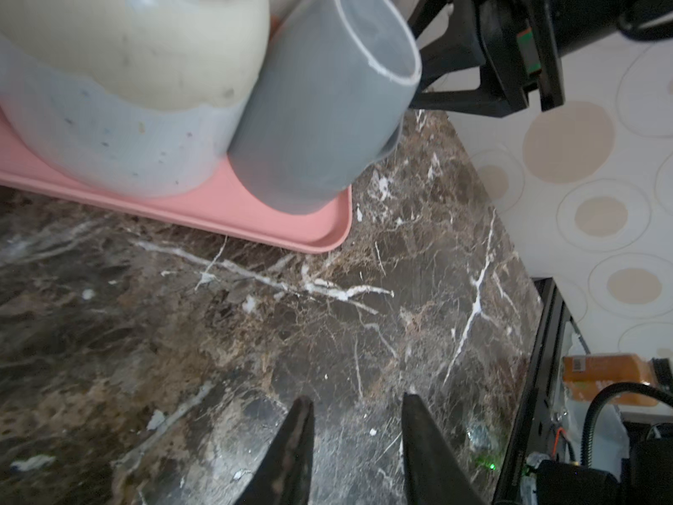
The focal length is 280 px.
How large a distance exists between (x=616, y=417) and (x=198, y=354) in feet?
2.116

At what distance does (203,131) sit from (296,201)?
0.224 feet

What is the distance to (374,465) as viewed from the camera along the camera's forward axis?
0.179m

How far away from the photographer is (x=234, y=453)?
0.141m

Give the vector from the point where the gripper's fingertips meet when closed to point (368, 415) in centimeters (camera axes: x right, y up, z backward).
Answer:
(1.6, -5.1, -9.3)

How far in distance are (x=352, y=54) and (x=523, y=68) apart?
0.103 metres

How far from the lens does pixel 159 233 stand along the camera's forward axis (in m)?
0.151

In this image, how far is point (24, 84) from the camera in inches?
3.61

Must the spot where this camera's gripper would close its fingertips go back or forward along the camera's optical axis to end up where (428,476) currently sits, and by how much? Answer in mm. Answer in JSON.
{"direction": "back", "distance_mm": 33}

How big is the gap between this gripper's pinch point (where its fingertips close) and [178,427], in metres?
0.089

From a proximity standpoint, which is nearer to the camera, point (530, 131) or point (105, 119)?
point (105, 119)

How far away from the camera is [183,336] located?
0.144 metres

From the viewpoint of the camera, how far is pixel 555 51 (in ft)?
0.438

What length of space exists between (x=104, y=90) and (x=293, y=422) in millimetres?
106

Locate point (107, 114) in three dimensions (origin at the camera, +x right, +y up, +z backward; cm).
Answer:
(-7.3, 4.1, -9.7)

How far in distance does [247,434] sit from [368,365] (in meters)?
0.086

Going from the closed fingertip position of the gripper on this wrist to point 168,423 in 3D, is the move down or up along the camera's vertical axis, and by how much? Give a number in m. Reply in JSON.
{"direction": "down", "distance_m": 0.020}

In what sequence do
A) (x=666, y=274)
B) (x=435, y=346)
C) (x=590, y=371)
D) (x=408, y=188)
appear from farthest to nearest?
(x=666, y=274) → (x=590, y=371) → (x=408, y=188) → (x=435, y=346)

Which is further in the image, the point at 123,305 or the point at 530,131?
the point at 530,131

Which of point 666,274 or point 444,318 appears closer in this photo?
point 444,318

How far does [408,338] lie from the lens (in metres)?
0.227

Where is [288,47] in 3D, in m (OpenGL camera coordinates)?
(-0.019, 0.079, -0.118)

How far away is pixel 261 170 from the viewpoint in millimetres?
161

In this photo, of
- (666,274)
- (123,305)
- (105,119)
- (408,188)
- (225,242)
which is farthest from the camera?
(666,274)

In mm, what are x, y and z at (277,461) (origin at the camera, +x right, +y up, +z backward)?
(-14, -46, -68)

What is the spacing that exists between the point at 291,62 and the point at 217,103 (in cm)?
3.5

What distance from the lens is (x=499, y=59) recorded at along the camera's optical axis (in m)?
0.140
